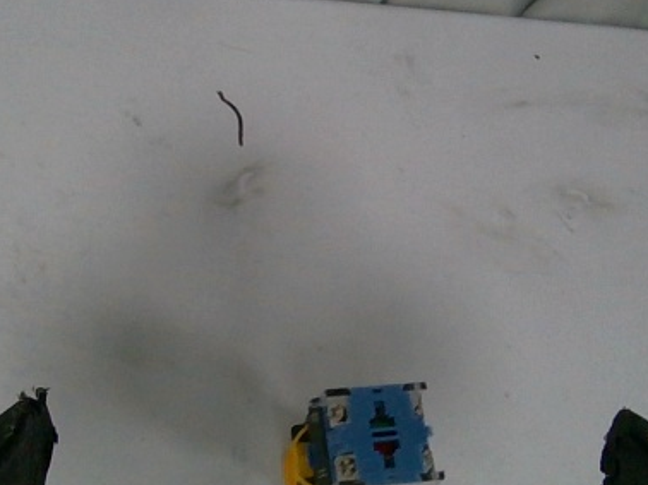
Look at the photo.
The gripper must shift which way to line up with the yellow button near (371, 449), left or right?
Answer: right
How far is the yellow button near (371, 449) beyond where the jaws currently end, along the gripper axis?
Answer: 6.7 cm
